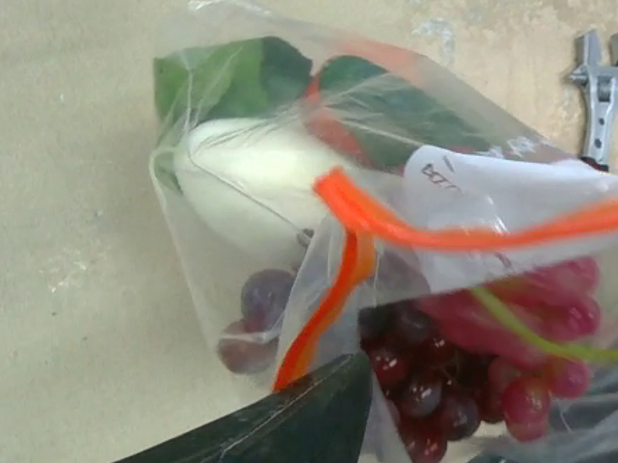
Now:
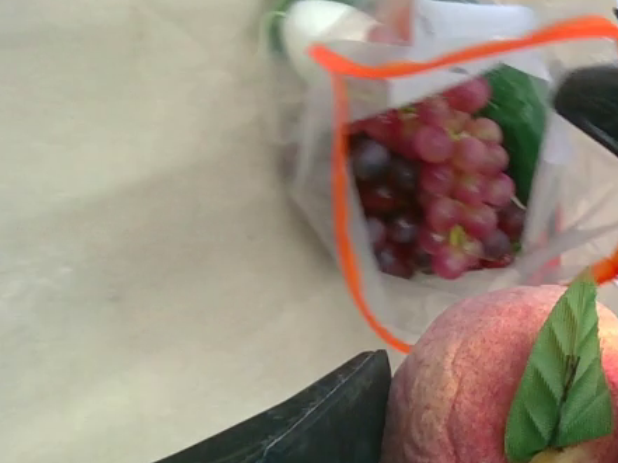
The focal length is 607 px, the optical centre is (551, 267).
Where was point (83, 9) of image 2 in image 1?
[170, 10]
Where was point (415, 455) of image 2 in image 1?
moved
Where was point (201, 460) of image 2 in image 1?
on the gripper
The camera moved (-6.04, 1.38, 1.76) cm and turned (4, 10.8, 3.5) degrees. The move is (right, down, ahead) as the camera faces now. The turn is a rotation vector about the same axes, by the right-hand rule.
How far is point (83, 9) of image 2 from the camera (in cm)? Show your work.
In image 1: (170, 10)
Lens distortion: too large to triangulate
Estimated depth ≈ 27.1 cm
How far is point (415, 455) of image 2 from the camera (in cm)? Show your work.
In image 1: it moved, so can't triangulate
Estimated depth ≈ 12.9 cm
